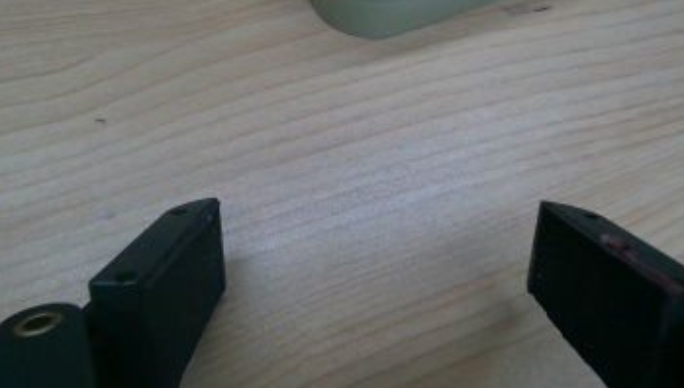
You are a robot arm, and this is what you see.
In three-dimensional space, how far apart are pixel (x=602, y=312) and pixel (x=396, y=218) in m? 0.053
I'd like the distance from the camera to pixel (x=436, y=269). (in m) 0.109
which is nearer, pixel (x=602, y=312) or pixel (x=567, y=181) pixel (x=602, y=312)
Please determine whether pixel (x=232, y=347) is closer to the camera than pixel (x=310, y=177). Yes
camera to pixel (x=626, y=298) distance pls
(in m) 0.068
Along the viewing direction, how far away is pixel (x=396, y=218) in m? 0.114
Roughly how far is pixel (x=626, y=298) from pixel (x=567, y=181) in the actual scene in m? 0.063
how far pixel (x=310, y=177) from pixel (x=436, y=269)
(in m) 0.041
